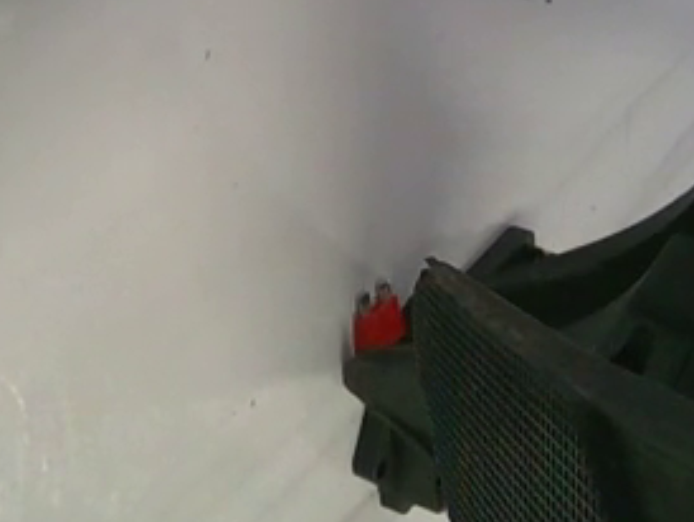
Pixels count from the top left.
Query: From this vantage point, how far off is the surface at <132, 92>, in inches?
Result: 7.9
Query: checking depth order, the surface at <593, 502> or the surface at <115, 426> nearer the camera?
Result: surface at <593, 502>
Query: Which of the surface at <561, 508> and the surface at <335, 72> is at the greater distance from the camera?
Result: surface at <335, 72>
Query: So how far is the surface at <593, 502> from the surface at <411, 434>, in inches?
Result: 7.8
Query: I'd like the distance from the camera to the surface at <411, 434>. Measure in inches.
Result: 11.3
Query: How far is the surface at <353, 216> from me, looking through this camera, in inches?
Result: 10.9
